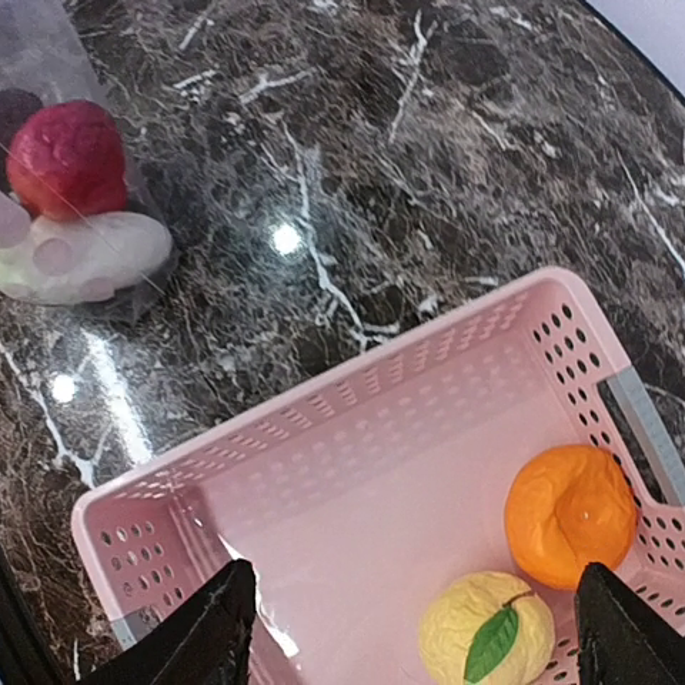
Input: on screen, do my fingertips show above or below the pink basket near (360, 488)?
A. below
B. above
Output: A
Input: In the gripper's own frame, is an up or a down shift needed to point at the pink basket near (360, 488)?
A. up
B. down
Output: B
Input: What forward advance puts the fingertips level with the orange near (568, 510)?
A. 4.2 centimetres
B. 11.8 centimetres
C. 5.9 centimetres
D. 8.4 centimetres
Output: B
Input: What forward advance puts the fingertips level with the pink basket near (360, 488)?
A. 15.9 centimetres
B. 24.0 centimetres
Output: A
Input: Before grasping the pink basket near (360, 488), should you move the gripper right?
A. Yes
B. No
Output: B
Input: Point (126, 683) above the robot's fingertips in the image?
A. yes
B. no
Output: B
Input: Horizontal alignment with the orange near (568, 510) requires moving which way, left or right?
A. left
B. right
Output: B
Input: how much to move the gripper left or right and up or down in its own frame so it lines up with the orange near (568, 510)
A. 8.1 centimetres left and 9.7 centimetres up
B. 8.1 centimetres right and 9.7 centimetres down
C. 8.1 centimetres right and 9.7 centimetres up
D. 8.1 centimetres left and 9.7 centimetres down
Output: B
